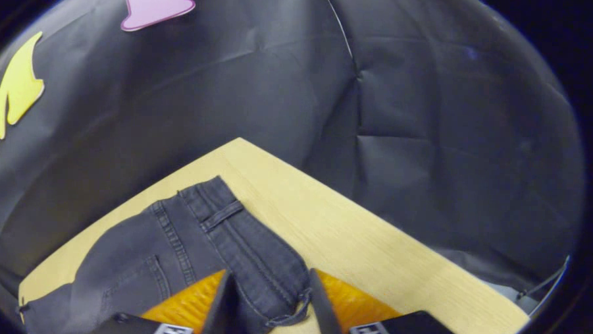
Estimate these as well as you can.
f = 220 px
At what distance from the camera does the surface at 229,297 appear? Tell me briefly.
I'd estimate 99 mm.

Report the depth value at the surface at 353,53. Tell me briefly.
Roughly 522 mm from the viewpoint.

For this photo, is the surface at 363,138 or the surface at 106,255 closer to the camera? Tell me briefly.
It looks like the surface at 106,255 is nearer.

depth of the surface at 310,204
Tell me briefly.
It's 203 mm away.

